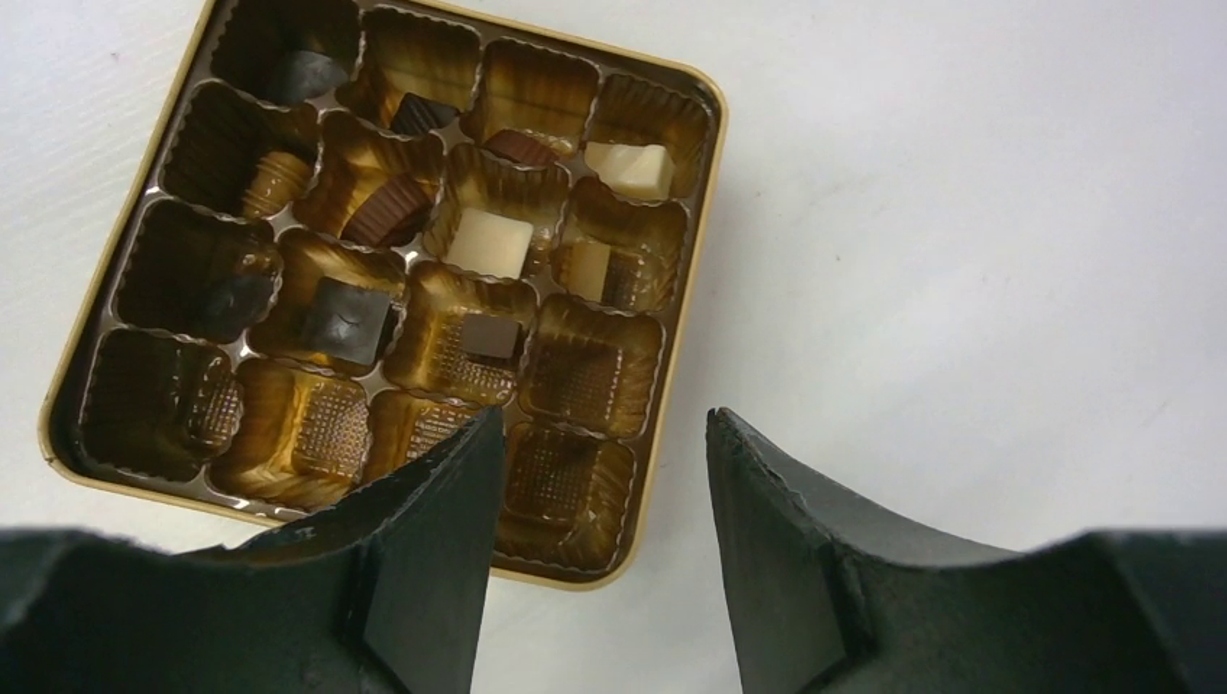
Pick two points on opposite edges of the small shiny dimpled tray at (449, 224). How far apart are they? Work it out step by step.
True span ~ 17.8 cm
Edge pixels: (124, 215), (679, 334)
Span in pixels = sqrt((679 - 124)**2 + (334 - 215)**2) = 568 px
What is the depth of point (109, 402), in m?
0.195
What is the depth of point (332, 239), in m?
0.204
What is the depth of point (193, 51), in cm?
20.3
